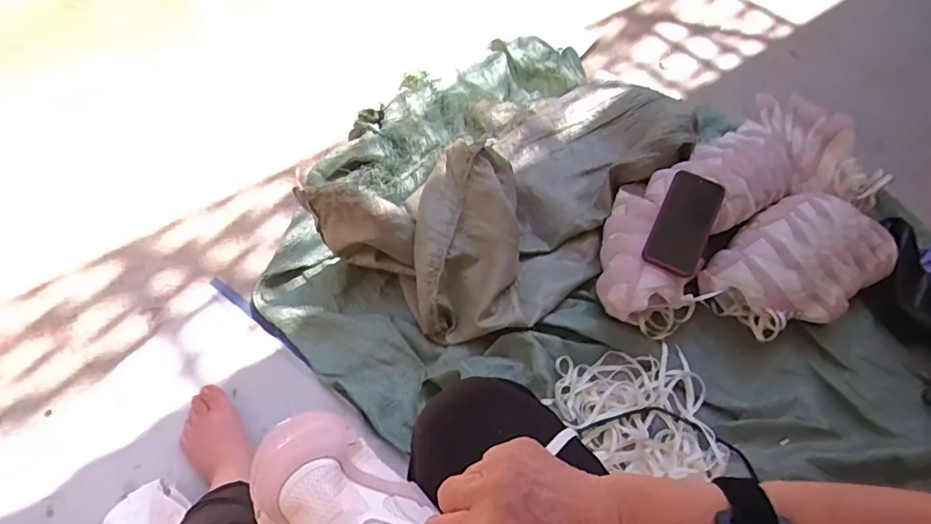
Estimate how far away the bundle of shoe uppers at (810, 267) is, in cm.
92.5
